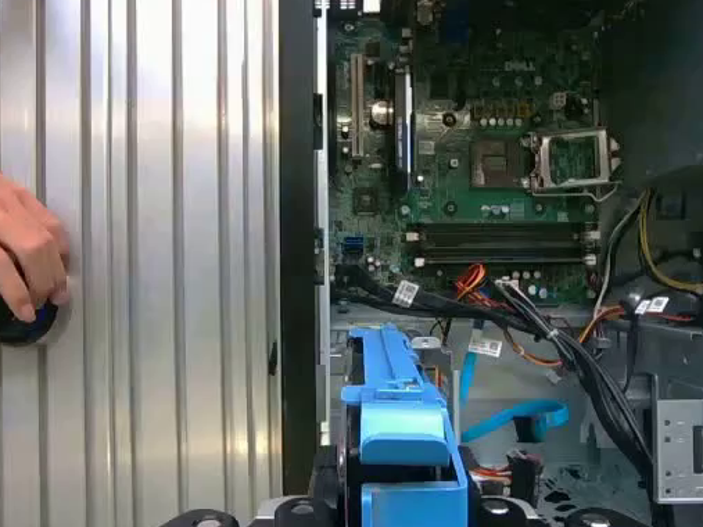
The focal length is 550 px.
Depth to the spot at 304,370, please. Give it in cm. About 30.3 centimetres
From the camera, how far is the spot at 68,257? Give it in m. About 0.477 metres
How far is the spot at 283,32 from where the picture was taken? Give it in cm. About 30.3 centimetres
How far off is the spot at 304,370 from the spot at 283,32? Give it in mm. About 187 millimetres
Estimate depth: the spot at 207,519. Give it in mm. About 106 millimetres
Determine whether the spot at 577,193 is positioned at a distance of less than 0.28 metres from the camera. No
